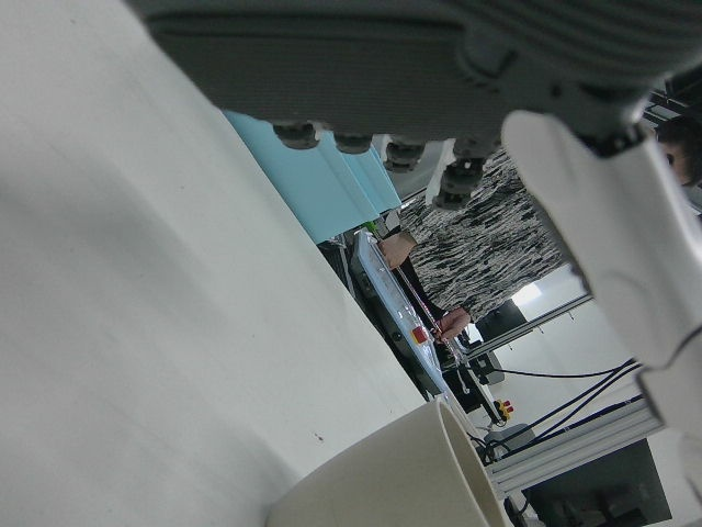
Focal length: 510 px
Point (335,210) or point (20,350), which one's closer? Answer in JSON. -> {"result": "point (20,350)"}
What distance separates point (137,350) from the camera, in centimeters? Answer in JSON. -> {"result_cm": 22.4}
depth from camera for point (314,82)
(Unit: centimeters) Answer in JSON. -> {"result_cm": 9.7}
